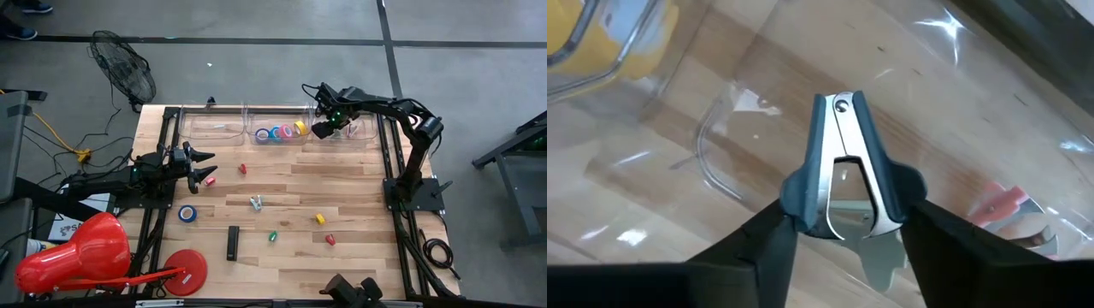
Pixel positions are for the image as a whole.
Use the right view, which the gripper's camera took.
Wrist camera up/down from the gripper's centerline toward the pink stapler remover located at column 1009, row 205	down
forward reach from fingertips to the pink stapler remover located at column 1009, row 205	3.7 centimetres
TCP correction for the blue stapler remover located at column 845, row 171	left 0.3 centimetres, up 1.7 centimetres
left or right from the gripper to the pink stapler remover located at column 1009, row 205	right
